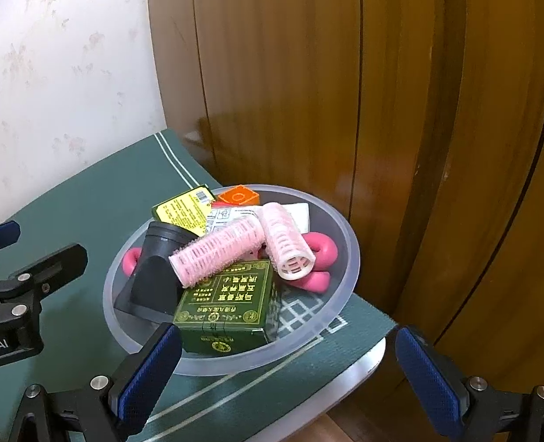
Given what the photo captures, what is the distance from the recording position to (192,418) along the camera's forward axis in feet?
0.475

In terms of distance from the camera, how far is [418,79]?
0.460 ft

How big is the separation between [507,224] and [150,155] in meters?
0.579

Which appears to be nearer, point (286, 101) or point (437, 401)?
point (437, 401)

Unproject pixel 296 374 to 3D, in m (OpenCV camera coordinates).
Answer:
(0.016, 0.104, 0.166)

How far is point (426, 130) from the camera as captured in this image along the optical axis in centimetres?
15.4

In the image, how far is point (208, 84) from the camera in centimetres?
42.0

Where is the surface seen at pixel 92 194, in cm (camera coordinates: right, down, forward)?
(-35.1, -6.0, 45.1)

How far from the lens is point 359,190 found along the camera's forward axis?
23.4 cm

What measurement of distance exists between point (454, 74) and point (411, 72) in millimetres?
30

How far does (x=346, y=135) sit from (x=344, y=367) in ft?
0.604

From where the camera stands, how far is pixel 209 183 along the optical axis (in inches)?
17.00

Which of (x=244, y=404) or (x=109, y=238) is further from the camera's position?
(x=109, y=238)

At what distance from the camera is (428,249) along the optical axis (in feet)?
0.616

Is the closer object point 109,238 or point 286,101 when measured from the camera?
point 286,101

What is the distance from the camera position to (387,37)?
0.466 ft

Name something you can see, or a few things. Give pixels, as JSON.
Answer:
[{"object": "clear round plastic tray", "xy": [344, 275]}]

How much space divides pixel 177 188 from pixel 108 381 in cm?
39.7
